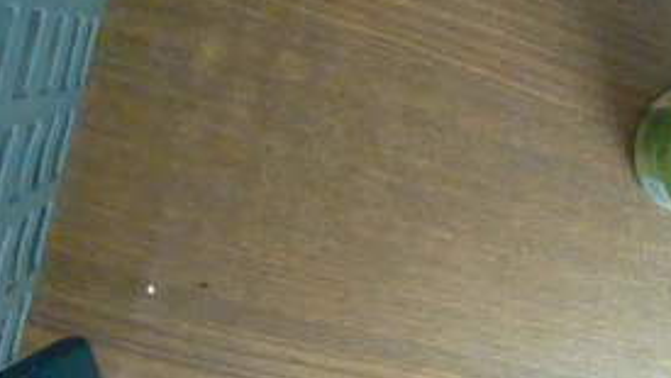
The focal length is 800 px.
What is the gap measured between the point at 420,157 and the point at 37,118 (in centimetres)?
15.8

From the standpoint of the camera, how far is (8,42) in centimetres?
25.4

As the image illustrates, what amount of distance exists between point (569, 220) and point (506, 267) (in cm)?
3.8

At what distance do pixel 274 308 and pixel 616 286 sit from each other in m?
0.163

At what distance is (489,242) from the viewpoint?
1.238 feet

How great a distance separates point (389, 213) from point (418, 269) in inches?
1.19

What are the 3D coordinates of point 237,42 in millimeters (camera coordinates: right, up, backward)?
(-43, 67, -372)

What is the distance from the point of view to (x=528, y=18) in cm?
36.2

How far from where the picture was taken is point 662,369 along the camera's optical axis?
0.381 meters

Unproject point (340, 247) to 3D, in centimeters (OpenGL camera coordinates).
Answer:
(0.4, -2.7, -38.2)

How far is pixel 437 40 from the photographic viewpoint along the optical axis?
0.366 m

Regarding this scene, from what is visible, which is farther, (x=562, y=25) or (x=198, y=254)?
(x=198, y=254)

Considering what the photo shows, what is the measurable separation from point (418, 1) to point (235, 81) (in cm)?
9.1

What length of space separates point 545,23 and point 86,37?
0.200m

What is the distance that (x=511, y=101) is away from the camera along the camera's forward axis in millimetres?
368

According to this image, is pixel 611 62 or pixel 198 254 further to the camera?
pixel 198 254

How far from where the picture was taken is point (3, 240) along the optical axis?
309mm

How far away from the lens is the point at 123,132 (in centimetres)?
38.0

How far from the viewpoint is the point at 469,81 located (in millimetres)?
368

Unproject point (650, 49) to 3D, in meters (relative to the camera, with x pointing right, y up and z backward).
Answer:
(0.152, 0.066, -0.360)
